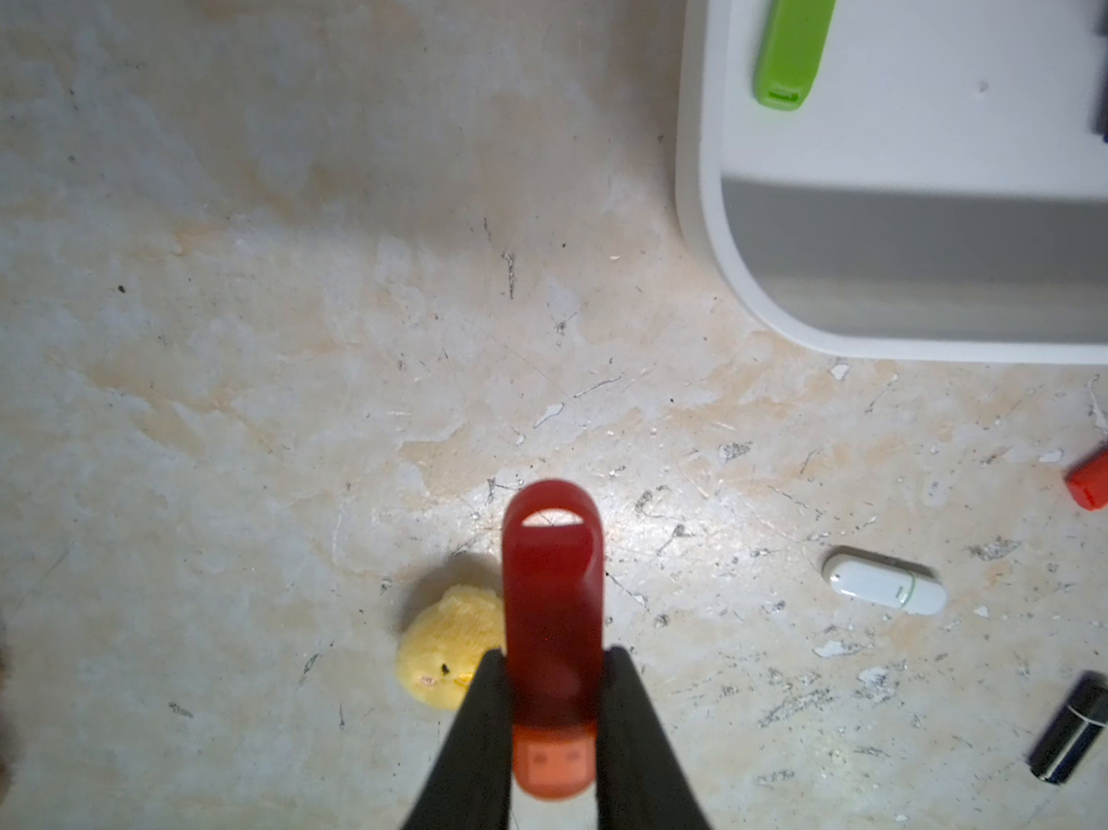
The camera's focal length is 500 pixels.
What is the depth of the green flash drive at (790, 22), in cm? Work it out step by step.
Physical size ≈ 1.9 cm
Opposite edges: (770, 18), (827, 31)
Size in the image = √((827 − 770)² + (31 − 18)²) = 58 px
Depth = focal length × physical size / size in the image = 500 × 1.9 / 58 = 16.4 cm
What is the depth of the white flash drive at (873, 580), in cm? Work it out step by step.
Physical size ≈ 6.0 cm
Opposite edges: (824, 567), (945, 601)
Size in the image = √((945 − 824)² + (601 − 567)²) = 126 px
Depth = focal length × physical size / size in the image = 500 × 6.0 / 126 = 23.8 cm
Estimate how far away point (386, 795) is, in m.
0.246
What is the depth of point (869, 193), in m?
0.187
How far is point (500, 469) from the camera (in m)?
0.209
